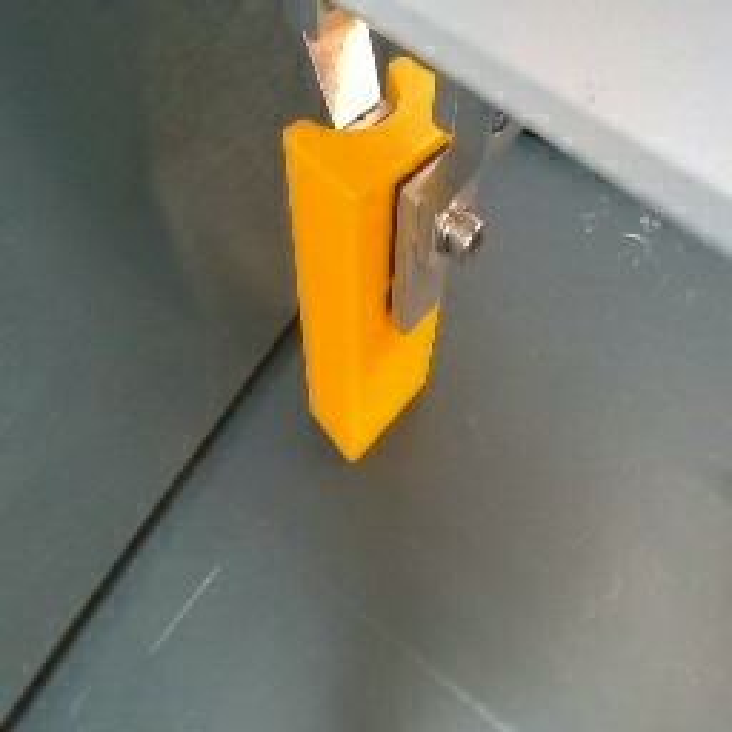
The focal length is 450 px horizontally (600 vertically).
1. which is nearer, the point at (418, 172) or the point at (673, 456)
the point at (418, 172)
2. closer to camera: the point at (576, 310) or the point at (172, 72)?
the point at (172, 72)
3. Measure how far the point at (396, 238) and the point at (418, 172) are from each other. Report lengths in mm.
15 mm
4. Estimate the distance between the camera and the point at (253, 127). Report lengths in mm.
203 mm
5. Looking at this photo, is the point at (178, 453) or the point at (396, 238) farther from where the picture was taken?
the point at (178, 453)
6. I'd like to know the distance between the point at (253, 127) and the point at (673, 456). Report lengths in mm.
212 mm
